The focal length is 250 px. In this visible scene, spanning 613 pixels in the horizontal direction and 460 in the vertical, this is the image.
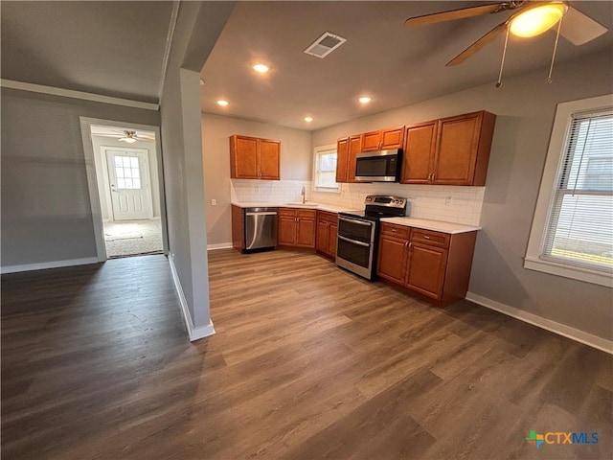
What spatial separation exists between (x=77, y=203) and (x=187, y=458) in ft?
13.6

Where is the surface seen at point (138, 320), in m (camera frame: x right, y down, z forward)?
(-1.65, 0.89, 2.45)

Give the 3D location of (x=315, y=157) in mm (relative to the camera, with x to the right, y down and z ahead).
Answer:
(206, -1637, 5641)

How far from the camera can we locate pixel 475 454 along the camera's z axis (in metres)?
1.33

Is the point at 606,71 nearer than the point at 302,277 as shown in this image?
Yes

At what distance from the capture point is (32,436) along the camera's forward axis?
4.35 feet

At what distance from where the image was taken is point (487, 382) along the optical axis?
1.81m

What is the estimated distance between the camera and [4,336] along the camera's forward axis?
6.93 ft

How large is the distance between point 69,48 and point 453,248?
4322 millimetres

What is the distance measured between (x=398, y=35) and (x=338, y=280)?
280 cm

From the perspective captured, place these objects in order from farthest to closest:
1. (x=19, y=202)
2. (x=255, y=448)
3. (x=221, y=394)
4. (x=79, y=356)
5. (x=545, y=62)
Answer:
(x=19, y=202) > (x=545, y=62) > (x=79, y=356) > (x=221, y=394) > (x=255, y=448)

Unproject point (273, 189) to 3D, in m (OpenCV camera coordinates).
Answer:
(-0.72, -0.88, 5.40)

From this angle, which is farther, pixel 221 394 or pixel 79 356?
pixel 79 356

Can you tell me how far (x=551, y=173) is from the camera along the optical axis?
2.41 metres

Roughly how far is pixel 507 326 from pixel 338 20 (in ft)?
10.4

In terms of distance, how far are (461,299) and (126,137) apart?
7.94m

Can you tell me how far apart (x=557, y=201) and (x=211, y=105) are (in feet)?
15.1

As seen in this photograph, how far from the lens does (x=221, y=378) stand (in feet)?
5.81

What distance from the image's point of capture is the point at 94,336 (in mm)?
2166

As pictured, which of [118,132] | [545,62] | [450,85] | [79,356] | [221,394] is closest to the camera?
[221,394]

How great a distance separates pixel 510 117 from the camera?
2.66 metres

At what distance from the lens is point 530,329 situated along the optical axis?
250 cm
